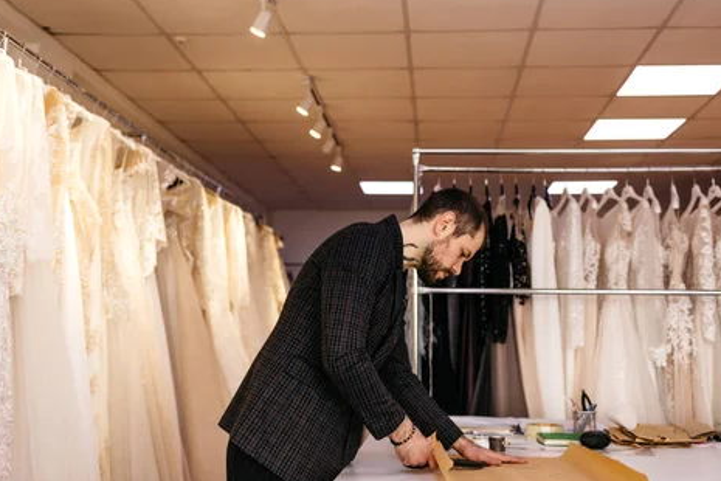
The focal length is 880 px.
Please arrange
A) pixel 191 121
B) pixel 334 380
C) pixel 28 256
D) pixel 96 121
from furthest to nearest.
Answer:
1. pixel 191 121
2. pixel 96 121
3. pixel 28 256
4. pixel 334 380

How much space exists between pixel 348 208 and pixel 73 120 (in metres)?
7.56

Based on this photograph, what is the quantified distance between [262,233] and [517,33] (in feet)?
8.45

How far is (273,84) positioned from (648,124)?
2.70m

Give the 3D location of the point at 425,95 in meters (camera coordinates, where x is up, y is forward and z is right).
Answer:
(0.92, 5.59, 0.41)

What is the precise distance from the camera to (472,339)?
12.8 ft

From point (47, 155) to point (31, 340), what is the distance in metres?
0.56

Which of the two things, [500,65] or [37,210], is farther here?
[500,65]

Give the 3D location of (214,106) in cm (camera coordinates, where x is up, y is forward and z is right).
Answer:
(90, 591, -98)

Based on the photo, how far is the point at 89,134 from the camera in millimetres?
3169

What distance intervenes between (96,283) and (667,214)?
2307 millimetres

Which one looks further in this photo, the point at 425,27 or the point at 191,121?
the point at 191,121

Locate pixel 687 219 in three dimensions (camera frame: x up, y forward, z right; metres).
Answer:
(0.09, 3.78, 1.40)

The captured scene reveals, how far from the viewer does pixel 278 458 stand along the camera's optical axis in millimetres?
1998

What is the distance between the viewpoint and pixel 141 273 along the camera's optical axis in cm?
357

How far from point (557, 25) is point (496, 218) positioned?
1.12 m

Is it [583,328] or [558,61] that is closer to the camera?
[583,328]

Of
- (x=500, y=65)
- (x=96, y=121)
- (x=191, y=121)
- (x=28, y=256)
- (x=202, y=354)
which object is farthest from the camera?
(x=191, y=121)

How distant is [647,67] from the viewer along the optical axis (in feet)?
16.2

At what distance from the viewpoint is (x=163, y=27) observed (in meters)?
4.43

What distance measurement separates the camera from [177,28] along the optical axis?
14.6ft

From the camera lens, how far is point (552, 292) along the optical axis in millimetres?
3149

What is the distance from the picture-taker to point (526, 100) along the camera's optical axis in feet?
18.5
